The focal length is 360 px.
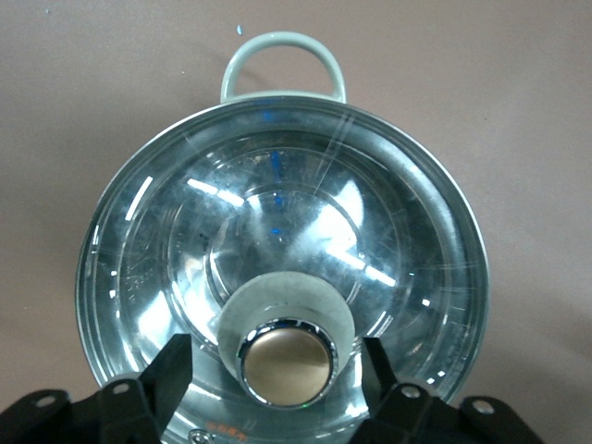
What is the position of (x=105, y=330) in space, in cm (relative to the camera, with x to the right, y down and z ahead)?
(-11.2, 6.1, 20.7)

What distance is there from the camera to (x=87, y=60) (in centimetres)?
30.4

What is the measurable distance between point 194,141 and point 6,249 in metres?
0.26

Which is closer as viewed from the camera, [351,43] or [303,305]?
[303,305]

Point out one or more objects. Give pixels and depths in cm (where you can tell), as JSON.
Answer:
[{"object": "pot", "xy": [277, 268]}, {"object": "brown table", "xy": [518, 111], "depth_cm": 32.9}]

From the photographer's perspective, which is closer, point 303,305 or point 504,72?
point 303,305

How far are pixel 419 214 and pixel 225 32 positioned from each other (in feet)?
0.75

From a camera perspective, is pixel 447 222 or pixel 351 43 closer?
pixel 447 222

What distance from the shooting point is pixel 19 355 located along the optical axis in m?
0.35

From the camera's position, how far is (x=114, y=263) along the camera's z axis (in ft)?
0.68

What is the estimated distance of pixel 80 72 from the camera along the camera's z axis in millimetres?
305

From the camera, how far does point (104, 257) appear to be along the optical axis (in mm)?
202

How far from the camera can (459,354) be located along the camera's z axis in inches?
8.24

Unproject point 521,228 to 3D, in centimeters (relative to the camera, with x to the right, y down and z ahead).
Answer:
(21.8, 0.3, 34.9)

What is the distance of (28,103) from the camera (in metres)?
0.31

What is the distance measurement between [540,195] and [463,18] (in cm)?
18.0

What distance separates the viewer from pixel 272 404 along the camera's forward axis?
0.15 meters

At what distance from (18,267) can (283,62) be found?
30.8 cm
